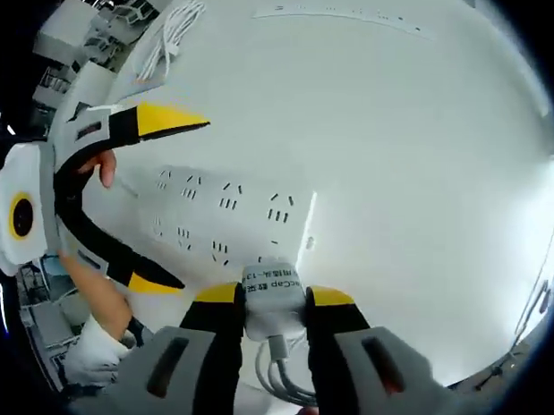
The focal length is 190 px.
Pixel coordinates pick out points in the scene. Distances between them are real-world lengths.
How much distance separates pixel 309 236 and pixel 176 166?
6.31 inches

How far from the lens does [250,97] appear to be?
0.608 ft

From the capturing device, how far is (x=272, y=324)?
86 millimetres

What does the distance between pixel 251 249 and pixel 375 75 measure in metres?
0.225

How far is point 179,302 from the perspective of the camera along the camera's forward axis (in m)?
0.210

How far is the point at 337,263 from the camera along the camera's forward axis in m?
0.164

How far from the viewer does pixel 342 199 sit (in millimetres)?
164

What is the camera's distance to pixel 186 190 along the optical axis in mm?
171

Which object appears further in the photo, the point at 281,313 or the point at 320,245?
the point at 320,245

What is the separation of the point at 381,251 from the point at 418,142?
0.381ft

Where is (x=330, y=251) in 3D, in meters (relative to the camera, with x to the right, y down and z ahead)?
(0.049, 0.041, 0.166)

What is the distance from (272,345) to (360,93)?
22.6 centimetres

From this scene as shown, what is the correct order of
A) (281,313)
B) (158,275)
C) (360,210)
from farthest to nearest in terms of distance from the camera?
1. (360,210)
2. (158,275)
3. (281,313)

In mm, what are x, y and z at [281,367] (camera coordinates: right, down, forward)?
(3, 84, 73)

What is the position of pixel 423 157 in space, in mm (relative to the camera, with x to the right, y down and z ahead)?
(147, -49, 142)

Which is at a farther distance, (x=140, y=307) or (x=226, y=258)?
(x=140, y=307)

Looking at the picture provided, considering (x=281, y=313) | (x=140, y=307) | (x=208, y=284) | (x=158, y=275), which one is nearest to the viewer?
(x=281, y=313)

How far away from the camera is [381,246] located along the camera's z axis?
155 millimetres

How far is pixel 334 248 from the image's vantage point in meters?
0.165

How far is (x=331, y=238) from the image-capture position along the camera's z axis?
0.166 metres

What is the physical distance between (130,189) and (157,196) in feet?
0.366

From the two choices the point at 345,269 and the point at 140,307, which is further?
the point at 140,307

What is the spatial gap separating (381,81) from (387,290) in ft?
0.723
